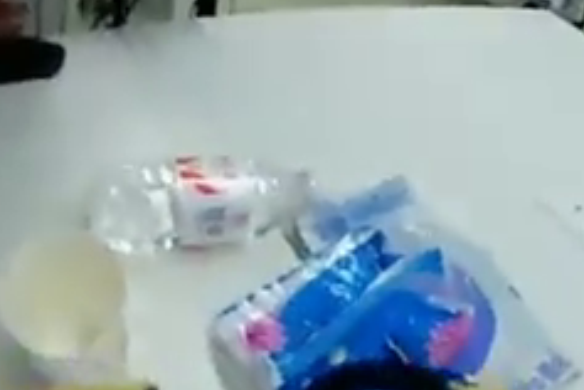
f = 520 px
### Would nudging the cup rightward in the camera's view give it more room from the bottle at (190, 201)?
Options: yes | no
no

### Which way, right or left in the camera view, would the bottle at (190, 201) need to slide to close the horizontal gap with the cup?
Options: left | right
left

